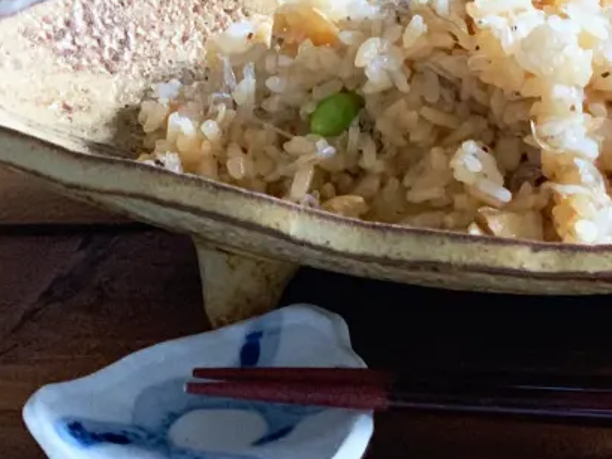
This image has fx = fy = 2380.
By my estimate, the chopstick rest dish at pixel x=205, y=434 is 49.5 cm from the camera.
